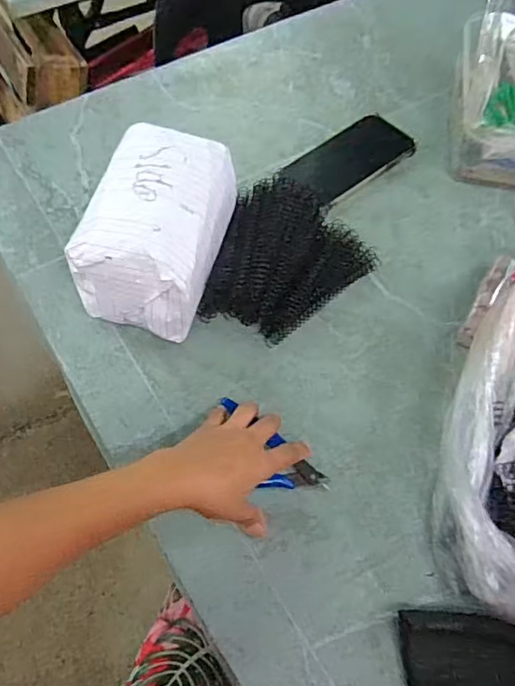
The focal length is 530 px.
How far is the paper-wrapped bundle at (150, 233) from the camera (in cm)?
53.1
